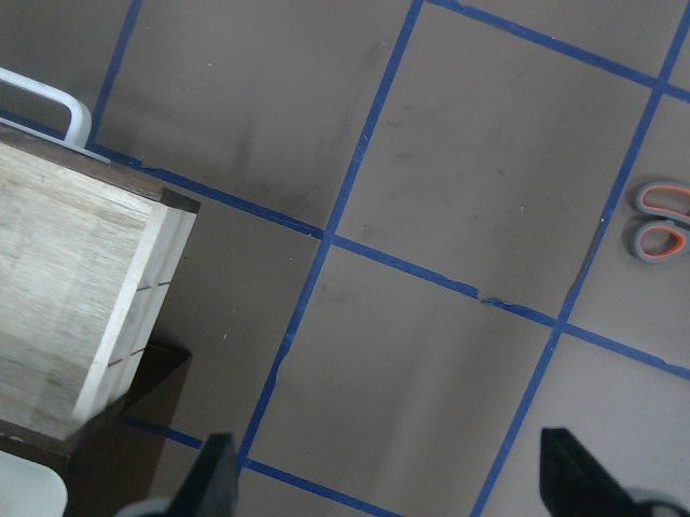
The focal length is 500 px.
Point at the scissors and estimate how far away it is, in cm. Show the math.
Position in the image: (660, 239)
Edges: (660, 181), (660, 262)
Apparent span = 262 − 181 = 81 px
True span ≈ 7.5 cm
Distance from the camera = focal length × true span / apparent span = 500 × 7.5 / 81 = 46.3 cm
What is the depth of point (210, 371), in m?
0.493
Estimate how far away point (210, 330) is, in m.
0.489
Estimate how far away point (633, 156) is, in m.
0.466
